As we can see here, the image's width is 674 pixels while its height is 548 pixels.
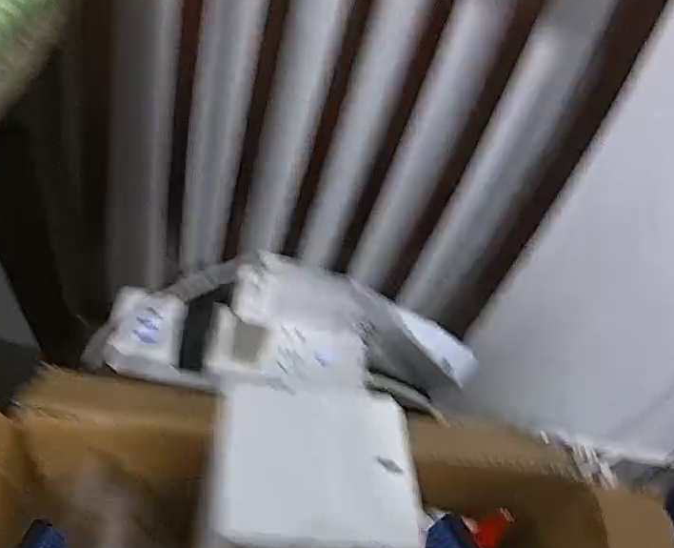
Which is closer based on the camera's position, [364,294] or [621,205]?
[364,294]

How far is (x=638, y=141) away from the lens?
569mm

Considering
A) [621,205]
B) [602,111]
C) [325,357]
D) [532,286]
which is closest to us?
[602,111]

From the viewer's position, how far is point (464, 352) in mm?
479

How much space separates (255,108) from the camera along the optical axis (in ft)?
1.30

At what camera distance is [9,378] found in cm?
76.2

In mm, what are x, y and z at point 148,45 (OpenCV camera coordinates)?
(-161, -213, 484)

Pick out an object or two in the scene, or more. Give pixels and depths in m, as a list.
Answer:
- dark wooden chair [356,23]: 0.359 m
- white carton [311,508]: 0.183 m

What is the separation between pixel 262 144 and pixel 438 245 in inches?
6.96

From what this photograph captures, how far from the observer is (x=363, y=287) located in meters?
0.51

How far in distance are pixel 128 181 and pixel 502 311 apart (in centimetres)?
51.2

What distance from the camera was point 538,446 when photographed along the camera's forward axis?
0.31 m

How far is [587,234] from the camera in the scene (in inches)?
26.08

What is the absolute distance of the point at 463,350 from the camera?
0.48 m

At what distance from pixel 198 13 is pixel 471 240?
0.29 metres

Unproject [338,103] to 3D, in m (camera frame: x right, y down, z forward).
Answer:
(0.004, -0.118, 0.395)

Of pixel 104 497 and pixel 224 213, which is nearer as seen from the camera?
pixel 104 497

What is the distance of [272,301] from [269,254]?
0.140ft
